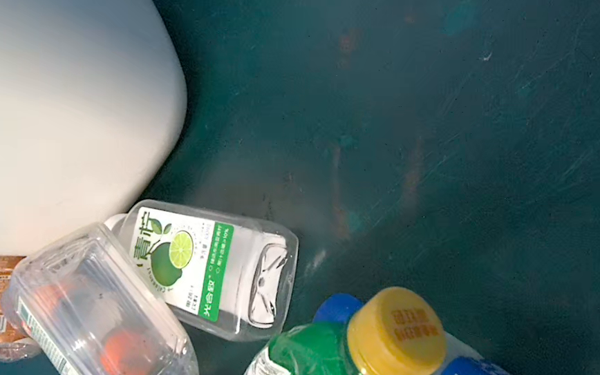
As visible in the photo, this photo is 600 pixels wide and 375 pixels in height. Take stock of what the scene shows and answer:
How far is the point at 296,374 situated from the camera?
0.602 feet

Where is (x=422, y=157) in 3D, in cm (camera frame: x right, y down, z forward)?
(6.5, -1.4, 24.6)

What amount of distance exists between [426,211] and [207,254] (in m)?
0.12

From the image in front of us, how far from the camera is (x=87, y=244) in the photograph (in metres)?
0.27

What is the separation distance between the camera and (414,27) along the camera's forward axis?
267mm

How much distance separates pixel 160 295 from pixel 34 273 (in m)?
0.07

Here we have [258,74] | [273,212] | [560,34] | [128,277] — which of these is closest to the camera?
[560,34]

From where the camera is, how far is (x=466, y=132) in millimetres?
235

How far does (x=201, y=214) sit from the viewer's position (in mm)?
281

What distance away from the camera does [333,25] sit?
30.3 cm

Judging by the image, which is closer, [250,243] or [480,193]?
[480,193]

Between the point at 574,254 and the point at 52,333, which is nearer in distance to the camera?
the point at 574,254

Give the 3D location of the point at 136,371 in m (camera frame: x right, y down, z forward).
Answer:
(-0.087, 0.093, 0.243)

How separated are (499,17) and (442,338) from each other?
0.16 meters

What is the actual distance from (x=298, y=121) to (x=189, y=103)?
0.12m

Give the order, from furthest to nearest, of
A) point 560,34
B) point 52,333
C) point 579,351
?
point 52,333 → point 560,34 → point 579,351

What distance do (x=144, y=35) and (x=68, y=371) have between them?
21.4cm

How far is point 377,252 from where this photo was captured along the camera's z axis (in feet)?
0.82

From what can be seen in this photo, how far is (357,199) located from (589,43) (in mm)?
128

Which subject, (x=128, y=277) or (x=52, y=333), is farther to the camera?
(x=128, y=277)

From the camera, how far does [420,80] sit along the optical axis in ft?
0.84

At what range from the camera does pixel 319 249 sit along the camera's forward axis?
273 millimetres

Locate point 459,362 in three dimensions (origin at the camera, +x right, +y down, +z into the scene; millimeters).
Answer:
(61, 63, 171)
